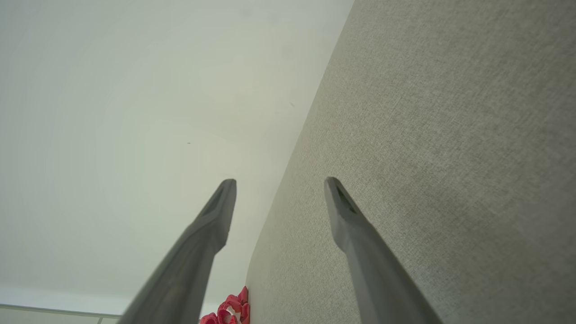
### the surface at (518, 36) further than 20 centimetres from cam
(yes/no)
No.

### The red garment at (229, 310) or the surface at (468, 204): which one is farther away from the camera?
The red garment at (229, 310).

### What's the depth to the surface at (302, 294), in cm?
Approximately 27.7 centimetres.

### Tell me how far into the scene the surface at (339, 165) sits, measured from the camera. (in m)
Approximately 0.249 metres.

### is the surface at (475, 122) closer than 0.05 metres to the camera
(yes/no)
No.

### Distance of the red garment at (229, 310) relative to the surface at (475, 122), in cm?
Approximately 56.3 centimetres.

